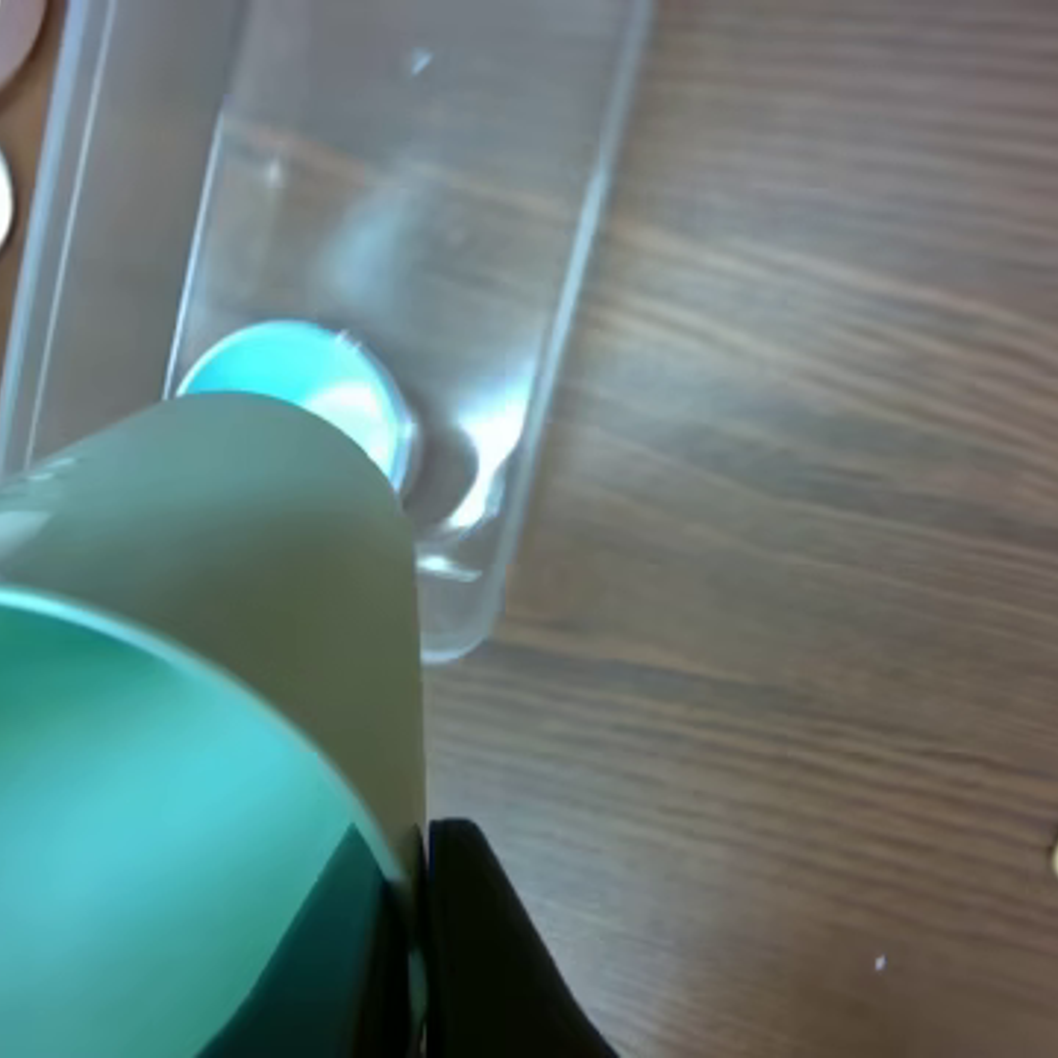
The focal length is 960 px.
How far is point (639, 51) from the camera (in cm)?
37.3
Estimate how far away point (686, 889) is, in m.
0.391
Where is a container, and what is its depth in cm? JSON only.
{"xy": [330, 160], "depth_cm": 40.2}
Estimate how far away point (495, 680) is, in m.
0.402
